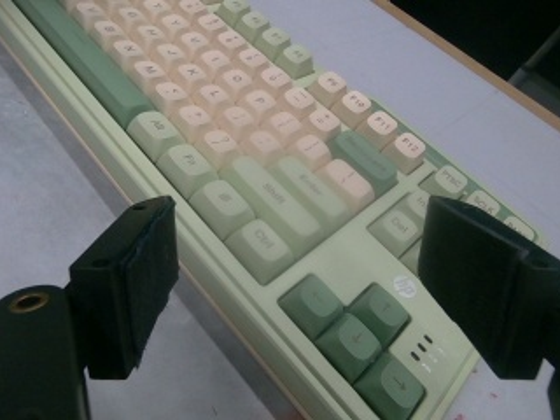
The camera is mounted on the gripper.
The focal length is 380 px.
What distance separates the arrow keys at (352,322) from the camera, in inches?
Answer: 5.3
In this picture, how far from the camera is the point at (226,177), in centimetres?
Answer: 16.3
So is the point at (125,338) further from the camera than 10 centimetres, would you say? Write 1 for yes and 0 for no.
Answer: 0
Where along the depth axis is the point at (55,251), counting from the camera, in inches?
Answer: 5.7
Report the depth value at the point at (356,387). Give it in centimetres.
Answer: 12.8
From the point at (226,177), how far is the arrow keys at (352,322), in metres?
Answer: 0.078
